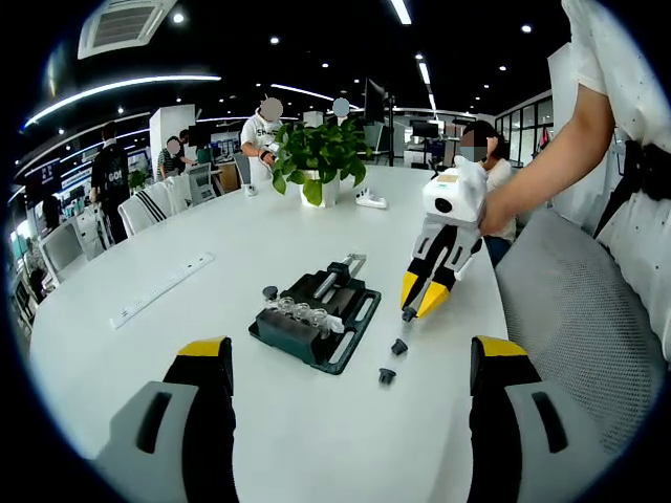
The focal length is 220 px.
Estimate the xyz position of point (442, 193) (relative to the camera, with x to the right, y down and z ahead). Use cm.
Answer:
(11.3, -6.1, 23.3)

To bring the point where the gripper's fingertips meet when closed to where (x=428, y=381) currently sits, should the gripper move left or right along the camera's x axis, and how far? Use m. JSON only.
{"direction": "right", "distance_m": 0.087}

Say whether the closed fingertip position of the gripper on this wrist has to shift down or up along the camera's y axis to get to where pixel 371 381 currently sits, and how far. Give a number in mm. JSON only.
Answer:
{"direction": "down", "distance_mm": 86}

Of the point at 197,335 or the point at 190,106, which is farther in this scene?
the point at 190,106

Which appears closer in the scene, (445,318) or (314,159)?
(445,318)

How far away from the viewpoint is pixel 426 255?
279mm

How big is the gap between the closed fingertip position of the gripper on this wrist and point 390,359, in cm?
14.3

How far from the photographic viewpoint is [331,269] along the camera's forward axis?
0.329 m

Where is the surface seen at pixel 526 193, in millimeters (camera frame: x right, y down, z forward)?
(266, -78, 236)

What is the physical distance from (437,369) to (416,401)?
0.050m

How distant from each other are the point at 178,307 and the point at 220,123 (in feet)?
22.224

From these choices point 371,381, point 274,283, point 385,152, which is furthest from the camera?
point 385,152

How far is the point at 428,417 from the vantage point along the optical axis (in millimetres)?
157

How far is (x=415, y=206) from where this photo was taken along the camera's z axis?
747 millimetres

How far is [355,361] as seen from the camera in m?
0.230

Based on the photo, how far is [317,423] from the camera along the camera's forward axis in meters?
0.159

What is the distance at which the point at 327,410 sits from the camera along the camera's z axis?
0.174m

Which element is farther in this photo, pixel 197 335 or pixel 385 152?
pixel 385 152

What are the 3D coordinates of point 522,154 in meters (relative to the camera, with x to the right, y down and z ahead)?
(3.796, -1.968, 3.279)

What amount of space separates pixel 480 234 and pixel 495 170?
34.79 inches

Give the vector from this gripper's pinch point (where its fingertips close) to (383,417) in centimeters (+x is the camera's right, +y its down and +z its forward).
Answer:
(3.3, 10.7, 4.8)

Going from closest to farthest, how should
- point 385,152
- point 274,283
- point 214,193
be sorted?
point 274,283
point 385,152
point 214,193

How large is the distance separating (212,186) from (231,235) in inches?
111.43

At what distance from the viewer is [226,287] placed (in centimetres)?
35.4

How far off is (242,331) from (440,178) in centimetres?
32.6

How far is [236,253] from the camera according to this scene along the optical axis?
0.473 meters

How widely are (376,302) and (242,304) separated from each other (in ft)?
0.688
